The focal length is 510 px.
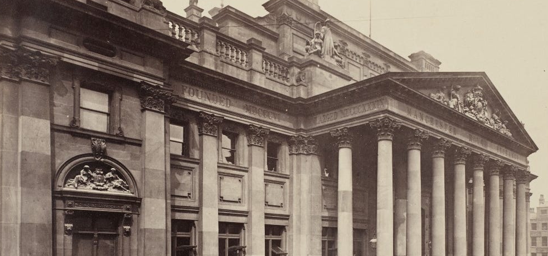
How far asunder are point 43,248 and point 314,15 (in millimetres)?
20156

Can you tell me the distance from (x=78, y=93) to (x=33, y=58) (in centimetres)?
178

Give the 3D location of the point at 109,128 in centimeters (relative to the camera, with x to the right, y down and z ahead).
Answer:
(-536, 3, 1668)

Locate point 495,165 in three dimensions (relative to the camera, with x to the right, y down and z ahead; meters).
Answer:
(13.11, 2.19, 30.43)

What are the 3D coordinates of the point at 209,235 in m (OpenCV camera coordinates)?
(-2.53, 4.23, 20.11)

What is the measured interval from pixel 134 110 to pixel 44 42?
12.0 feet

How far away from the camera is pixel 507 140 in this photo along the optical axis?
102 ft

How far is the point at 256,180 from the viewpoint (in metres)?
22.3

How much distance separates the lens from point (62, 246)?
48.2ft

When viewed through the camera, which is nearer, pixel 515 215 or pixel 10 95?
pixel 10 95

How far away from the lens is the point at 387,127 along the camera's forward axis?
21.4 meters

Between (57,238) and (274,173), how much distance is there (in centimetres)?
1099

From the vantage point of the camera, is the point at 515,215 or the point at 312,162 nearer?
the point at 312,162

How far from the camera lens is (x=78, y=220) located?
50.3 feet

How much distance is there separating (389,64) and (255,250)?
59.8 ft

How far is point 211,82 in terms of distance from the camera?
20865 mm

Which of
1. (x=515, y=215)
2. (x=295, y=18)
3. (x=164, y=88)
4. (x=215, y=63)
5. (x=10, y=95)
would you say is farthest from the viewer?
(x=515, y=215)

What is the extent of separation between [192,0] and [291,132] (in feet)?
26.2

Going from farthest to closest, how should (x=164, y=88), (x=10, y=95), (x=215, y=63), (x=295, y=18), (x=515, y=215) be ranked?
(x=515, y=215) → (x=295, y=18) → (x=215, y=63) → (x=164, y=88) → (x=10, y=95)

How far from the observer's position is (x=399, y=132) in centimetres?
2284

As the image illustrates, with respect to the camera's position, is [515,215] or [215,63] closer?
[215,63]

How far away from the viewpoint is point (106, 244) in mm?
15979

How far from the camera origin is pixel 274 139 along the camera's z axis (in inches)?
946
